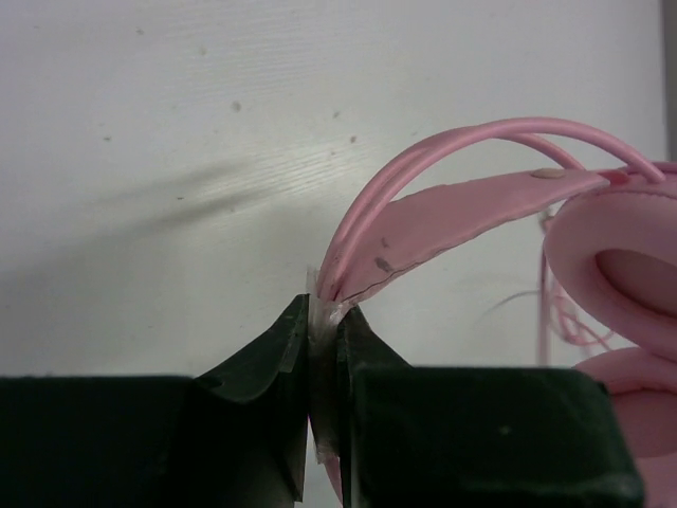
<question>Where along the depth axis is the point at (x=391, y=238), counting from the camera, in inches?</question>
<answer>5.2 in from the camera.</answer>
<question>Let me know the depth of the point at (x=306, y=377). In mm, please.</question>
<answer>Depth: 116 mm.</answer>
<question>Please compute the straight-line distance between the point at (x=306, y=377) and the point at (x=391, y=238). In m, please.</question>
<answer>The distance is about 0.050 m.</answer>
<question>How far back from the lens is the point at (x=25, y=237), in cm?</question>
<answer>Roughly 27.2 cm.</answer>
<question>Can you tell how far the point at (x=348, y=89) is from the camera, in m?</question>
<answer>It's 0.369 m away.</answer>
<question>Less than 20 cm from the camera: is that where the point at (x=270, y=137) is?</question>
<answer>Nope</answer>
